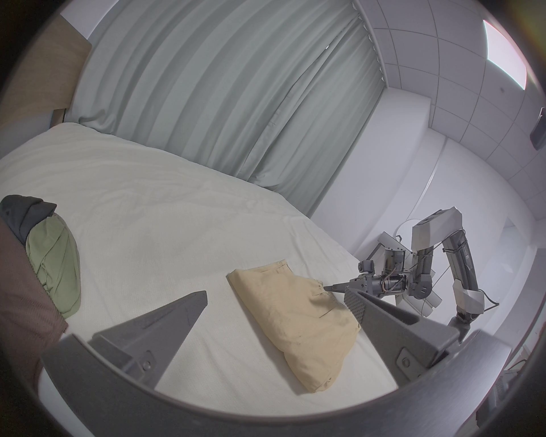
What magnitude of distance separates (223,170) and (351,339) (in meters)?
1.30

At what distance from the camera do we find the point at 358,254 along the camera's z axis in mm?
2147

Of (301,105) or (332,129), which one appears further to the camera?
(332,129)

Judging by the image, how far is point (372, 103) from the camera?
1602mm

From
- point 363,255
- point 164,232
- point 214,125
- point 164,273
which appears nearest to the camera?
point 164,273

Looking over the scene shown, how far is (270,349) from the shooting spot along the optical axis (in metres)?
0.19

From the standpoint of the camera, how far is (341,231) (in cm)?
200.5

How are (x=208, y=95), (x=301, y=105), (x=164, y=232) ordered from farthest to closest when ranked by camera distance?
(x=301, y=105) → (x=208, y=95) → (x=164, y=232)

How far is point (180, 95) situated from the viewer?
2.121ft

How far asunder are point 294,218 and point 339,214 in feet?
4.20

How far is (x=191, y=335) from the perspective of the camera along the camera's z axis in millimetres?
152

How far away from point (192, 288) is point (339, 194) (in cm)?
216.7

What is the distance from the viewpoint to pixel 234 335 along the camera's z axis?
0.605 ft

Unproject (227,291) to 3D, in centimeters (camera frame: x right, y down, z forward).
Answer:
(-8.4, 13.5, 25.2)

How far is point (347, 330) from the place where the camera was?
23.9 cm

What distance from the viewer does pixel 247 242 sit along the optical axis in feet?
1.42

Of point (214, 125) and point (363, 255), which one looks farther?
point (363, 255)

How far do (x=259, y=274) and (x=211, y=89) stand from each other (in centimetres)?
111.3

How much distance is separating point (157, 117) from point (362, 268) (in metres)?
1.24

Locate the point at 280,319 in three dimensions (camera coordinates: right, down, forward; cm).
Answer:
(1.3, 16.2, 21.1)

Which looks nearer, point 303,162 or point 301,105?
point 301,105

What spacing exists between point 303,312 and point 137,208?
0.44 metres

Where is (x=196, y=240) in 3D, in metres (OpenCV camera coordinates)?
(-0.178, 0.050, 0.318)
